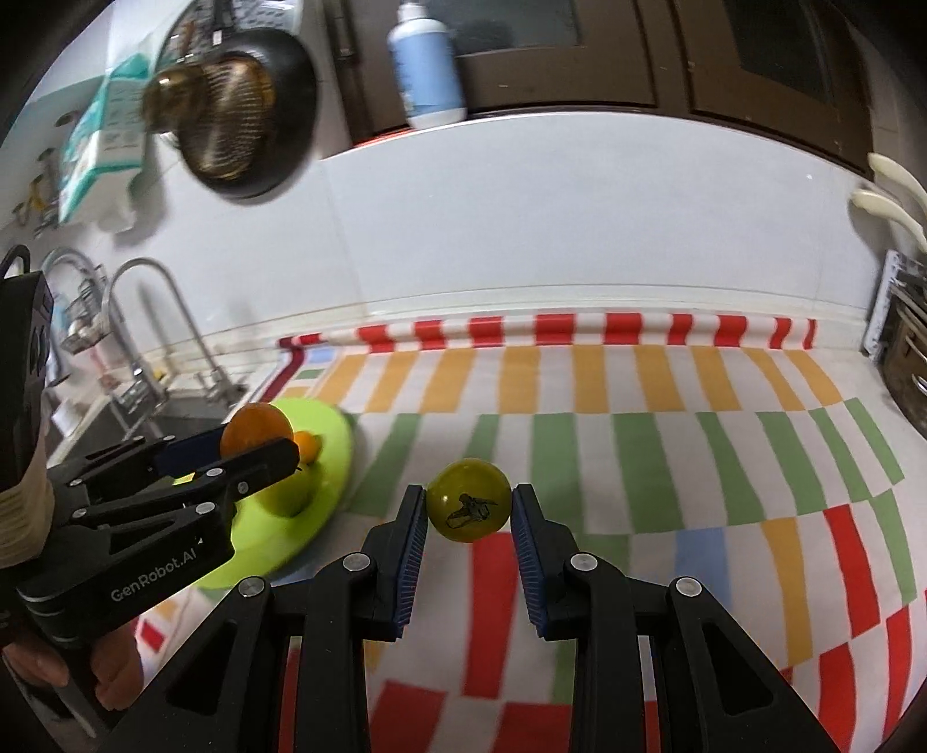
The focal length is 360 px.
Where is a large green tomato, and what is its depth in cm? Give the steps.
Pixel: (468, 497)
Opposite edges: (452, 463), (484, 535)
Apparent size = sqrt((484 - 452)^2 + (535 - 463)^2) = 79 px
Actual size: about 2.6 cm
Depth = focal length * actual size / apparent size = 360 * 2.6 / 79 = 11.8 cm
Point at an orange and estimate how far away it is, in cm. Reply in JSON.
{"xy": [255, 424], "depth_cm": 15.1}
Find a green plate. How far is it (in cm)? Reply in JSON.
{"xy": [265, 540], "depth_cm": 23.0}
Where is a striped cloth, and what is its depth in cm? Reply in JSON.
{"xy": [748, 471], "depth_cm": 21.0}
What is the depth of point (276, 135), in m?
0.252
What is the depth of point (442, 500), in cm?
11.1
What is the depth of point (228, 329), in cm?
48.4
